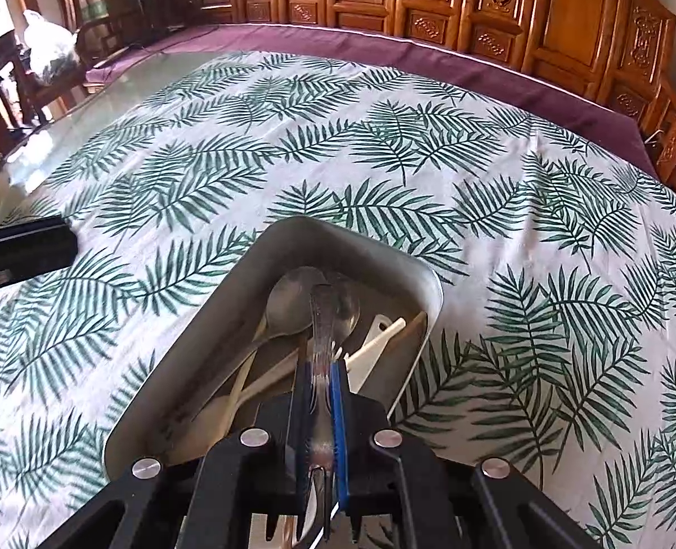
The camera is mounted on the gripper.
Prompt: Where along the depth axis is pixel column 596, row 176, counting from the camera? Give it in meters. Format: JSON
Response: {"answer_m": 0.356}

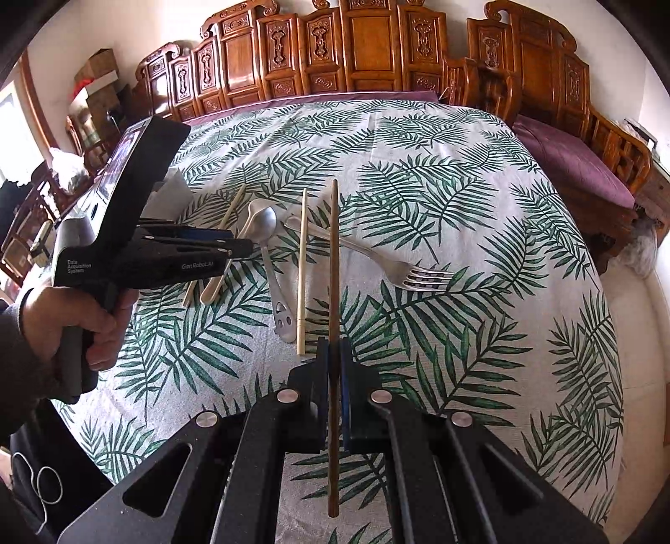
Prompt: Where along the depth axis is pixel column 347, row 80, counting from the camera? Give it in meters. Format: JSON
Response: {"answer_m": 0.939}

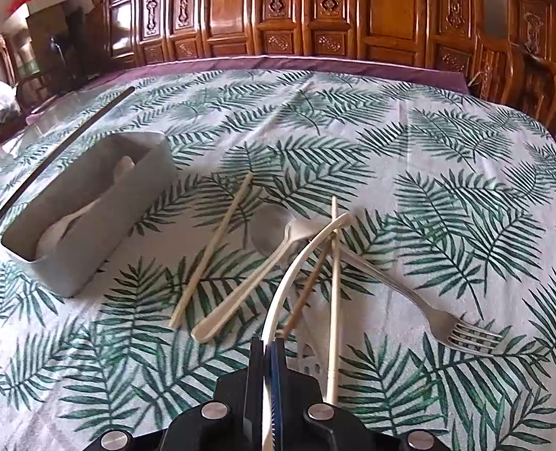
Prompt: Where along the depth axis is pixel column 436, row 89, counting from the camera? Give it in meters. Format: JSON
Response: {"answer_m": 0.523}

